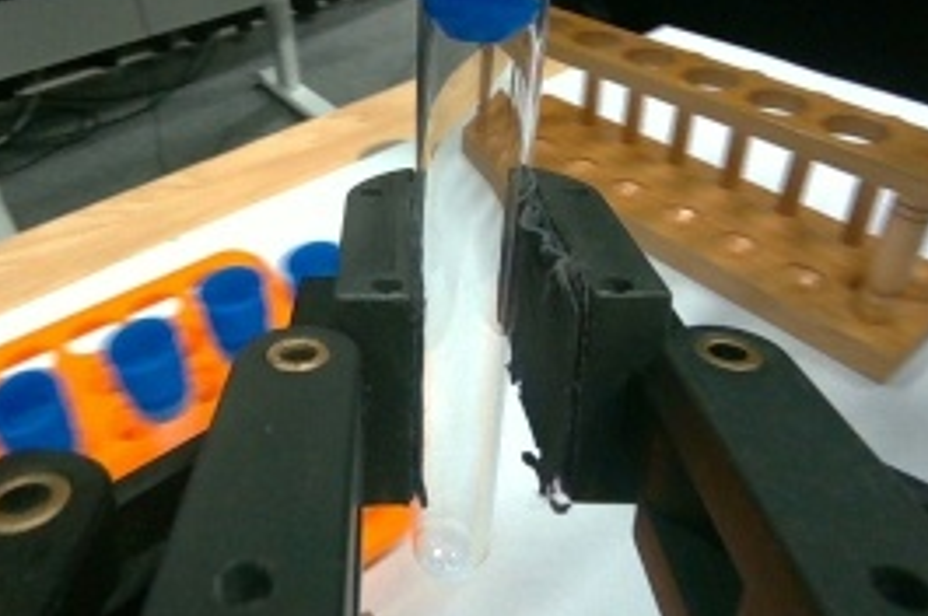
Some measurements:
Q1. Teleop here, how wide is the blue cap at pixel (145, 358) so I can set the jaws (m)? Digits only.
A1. 0.012

